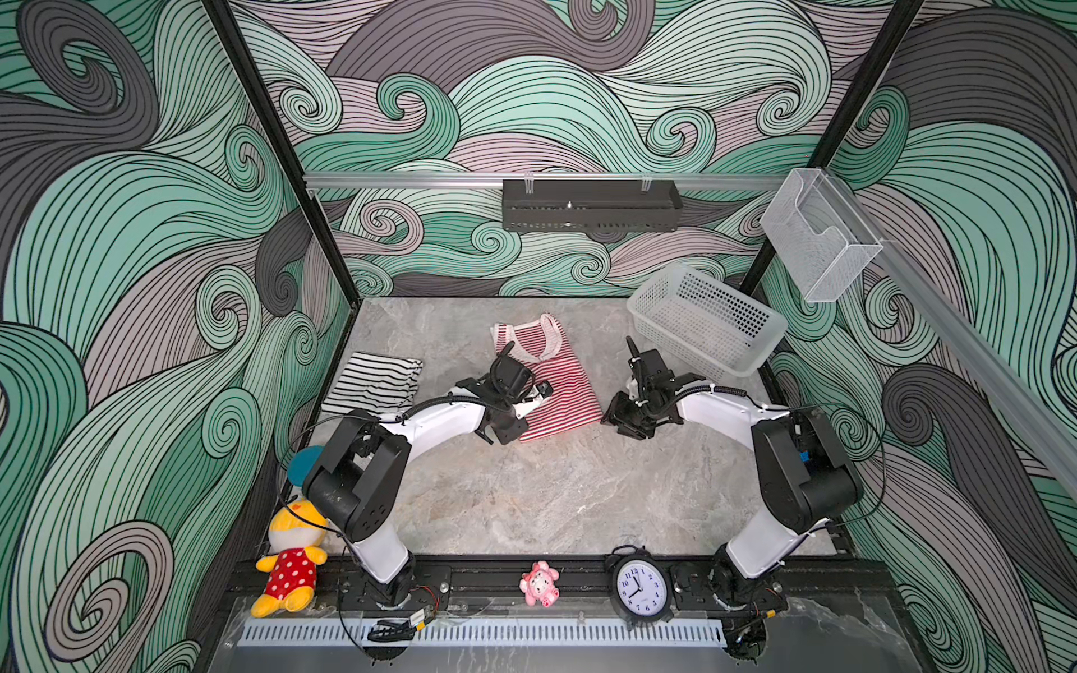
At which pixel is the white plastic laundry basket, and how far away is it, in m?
(712, 322), 1.167 m
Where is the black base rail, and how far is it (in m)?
(437, 584), 0.747 m
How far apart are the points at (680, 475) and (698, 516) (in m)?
0.085
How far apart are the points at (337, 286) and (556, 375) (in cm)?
69.3
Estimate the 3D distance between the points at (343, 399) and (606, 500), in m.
0.655
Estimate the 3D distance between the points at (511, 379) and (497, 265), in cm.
53.1
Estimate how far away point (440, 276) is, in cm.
123.6
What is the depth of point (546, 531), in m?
0.817
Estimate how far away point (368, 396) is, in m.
0.994
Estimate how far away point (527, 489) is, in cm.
86.9
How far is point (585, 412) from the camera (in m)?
0.960
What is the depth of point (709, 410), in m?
0.611
